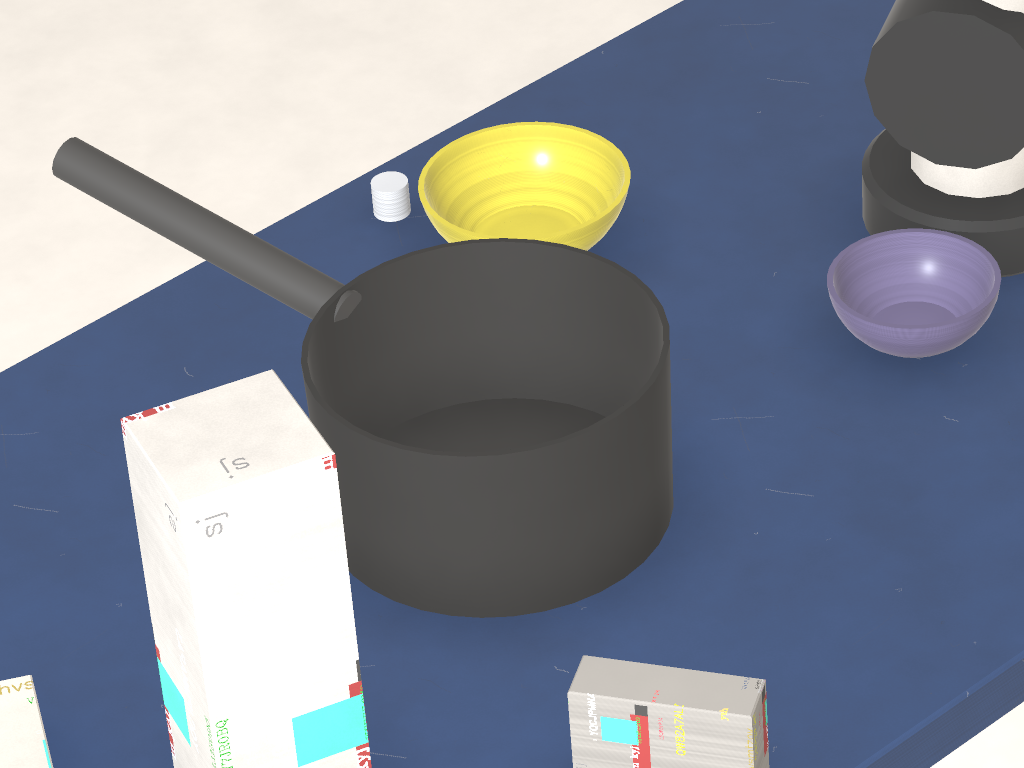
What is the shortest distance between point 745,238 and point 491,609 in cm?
32.0

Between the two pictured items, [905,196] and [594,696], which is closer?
[594,696]

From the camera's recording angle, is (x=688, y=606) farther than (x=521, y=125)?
No

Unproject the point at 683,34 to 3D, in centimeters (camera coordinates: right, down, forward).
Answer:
(9.4, -19.2, 230.0)

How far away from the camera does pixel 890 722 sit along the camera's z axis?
72.11 inches

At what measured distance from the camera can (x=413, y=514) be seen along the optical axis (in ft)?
6.165

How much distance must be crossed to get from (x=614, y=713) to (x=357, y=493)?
7.69 inches

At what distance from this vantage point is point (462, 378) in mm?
2026

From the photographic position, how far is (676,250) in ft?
6.998

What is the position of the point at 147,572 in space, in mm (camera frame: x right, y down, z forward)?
(-154, 80, 1762)

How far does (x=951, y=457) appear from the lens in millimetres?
1980

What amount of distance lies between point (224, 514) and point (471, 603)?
9.68 inches

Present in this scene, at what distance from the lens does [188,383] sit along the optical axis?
206.9 cm

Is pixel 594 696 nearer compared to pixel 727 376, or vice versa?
pixel 594 696

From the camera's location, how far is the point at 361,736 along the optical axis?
70.07 inches

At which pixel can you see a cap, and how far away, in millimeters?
(390, 196), 2161 millimeters

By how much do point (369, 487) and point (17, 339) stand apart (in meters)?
1.336

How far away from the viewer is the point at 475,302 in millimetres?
2002
